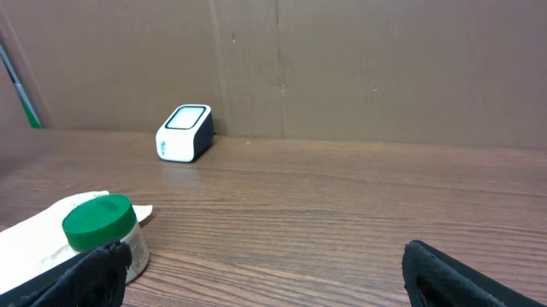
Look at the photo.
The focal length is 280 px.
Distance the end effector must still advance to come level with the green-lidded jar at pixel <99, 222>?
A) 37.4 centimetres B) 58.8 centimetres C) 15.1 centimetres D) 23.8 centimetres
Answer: C) 15.1 centimetres
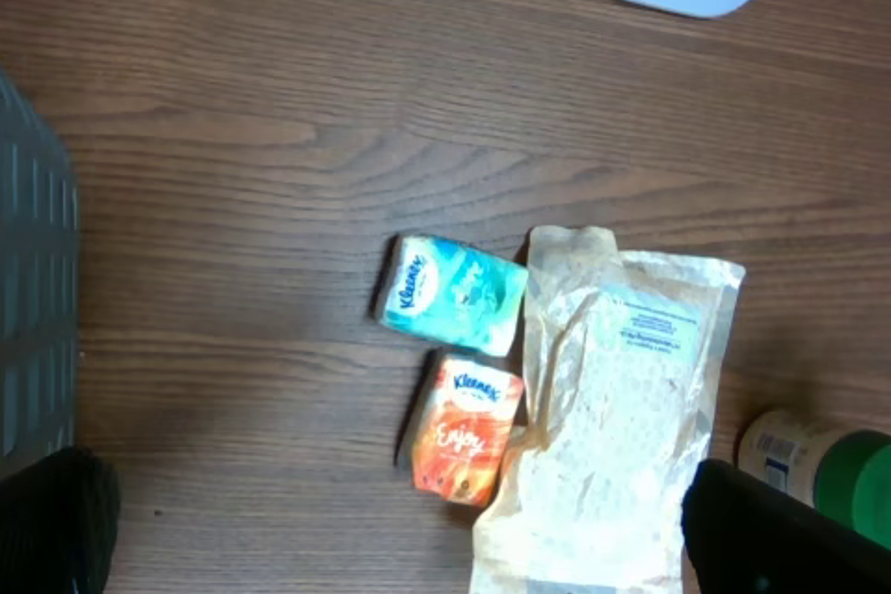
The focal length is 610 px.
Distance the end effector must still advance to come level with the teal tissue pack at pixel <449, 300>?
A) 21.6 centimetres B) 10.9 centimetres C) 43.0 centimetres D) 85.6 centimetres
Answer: A) 21.6 centimetres
